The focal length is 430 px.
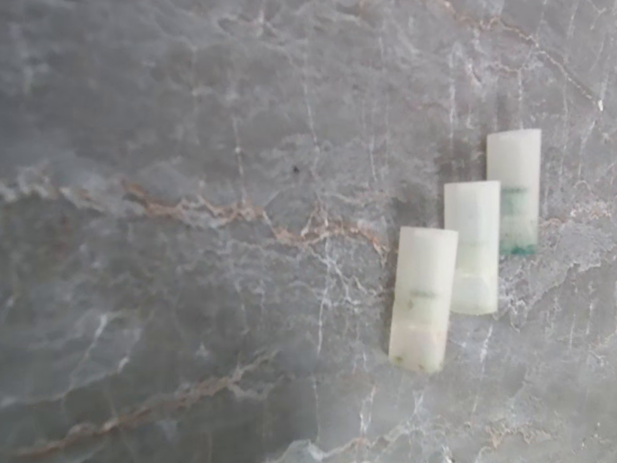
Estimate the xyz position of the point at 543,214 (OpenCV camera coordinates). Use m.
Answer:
(0.089, -0.005, 0.157)

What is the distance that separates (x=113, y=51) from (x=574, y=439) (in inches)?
8.85

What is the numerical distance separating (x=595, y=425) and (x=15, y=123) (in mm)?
250

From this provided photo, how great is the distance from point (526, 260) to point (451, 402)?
57 mm

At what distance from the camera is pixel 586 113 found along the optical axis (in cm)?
17.0

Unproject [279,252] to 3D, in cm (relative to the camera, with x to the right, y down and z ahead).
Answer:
(-0.6, 0.5, 9.8)

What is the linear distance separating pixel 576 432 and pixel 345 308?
0.509 feet

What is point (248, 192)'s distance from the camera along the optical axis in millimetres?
94

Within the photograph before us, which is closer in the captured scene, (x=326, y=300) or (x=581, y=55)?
(x=326, y=300)

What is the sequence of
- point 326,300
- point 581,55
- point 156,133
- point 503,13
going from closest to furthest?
point 156,133 → point 326,300 → point 503,13 → point 581,55

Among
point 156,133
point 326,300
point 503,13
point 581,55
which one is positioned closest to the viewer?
point 156,133

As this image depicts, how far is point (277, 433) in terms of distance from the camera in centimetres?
9.9

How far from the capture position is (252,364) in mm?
95

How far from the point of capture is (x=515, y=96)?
14.4cm

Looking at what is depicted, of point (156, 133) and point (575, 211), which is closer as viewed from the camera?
point (156, 133)

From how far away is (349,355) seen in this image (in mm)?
110

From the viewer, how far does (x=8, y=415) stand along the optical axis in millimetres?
72

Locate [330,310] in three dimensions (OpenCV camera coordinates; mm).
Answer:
(6, 19, 106)

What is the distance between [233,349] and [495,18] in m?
0.12

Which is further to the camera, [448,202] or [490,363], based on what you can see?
[490,363]

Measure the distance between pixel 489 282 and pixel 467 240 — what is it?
0.01 m

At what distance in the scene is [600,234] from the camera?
184mm

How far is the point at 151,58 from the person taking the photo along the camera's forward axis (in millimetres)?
83
